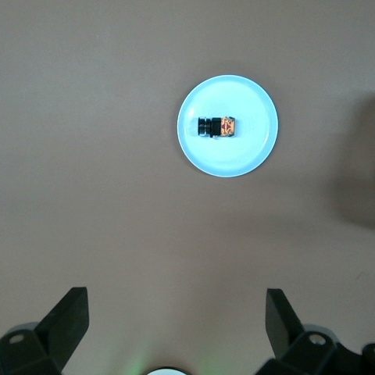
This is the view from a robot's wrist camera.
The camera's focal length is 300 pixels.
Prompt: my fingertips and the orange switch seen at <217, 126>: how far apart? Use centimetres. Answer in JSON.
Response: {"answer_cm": 43.1}

